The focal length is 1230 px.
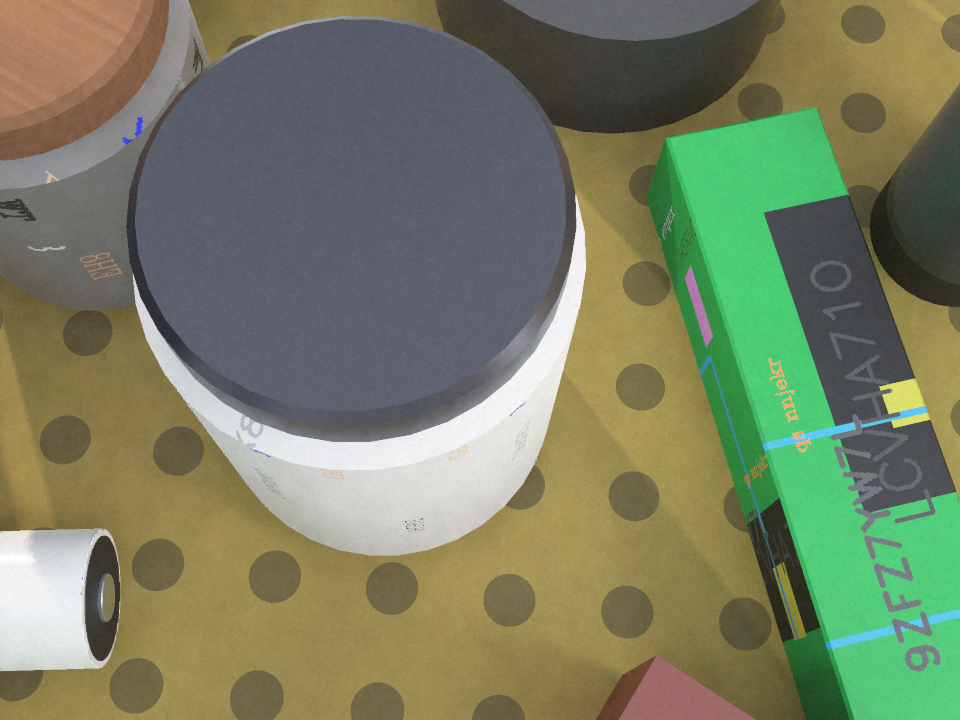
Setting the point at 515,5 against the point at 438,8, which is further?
the point at 438,8

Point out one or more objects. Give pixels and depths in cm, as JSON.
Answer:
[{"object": "jar", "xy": [361, 275], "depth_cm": 21.2}]

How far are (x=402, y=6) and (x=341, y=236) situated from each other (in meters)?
0.18

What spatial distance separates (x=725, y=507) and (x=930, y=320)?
8.0 cm

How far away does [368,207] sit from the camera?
0.710ft

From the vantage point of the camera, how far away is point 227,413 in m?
0.22

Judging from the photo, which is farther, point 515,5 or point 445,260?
point 515,5

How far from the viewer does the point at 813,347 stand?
0.980 feet

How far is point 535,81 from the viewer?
339mm

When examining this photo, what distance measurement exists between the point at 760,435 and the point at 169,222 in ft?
0.49

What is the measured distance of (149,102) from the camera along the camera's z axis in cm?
26.6

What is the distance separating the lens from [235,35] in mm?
365

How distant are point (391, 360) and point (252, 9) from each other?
198mm

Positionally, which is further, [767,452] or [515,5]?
[515,5]

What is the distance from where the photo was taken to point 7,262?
12.05 inches

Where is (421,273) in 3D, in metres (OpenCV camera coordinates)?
(-0.010, -0.015, 0.213)

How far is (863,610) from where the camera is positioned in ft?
0.92

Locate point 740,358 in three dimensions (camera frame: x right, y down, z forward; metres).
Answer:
(0.063, 0.000, 0.297)
